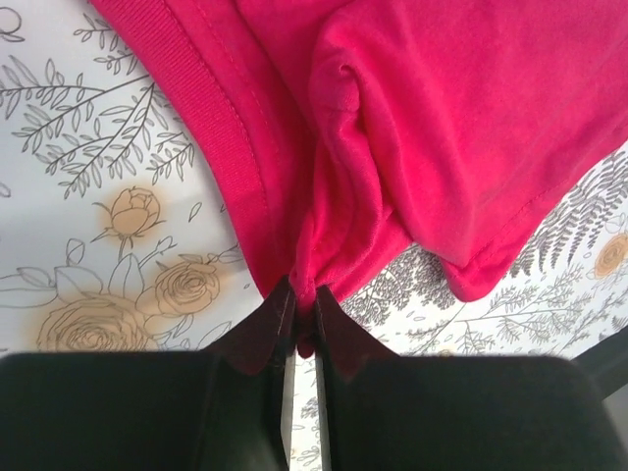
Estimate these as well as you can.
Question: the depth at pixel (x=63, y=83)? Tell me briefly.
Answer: Approximately 11.5 cm.

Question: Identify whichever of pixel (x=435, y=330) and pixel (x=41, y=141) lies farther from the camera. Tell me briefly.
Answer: pixel (x=435, y=330)

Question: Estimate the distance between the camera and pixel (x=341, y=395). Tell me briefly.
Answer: Maybe 4.7 cm.

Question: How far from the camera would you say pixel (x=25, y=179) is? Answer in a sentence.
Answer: That's 12.1 cm.

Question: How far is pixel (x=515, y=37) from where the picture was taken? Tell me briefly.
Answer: 14.9 cm from the camera.

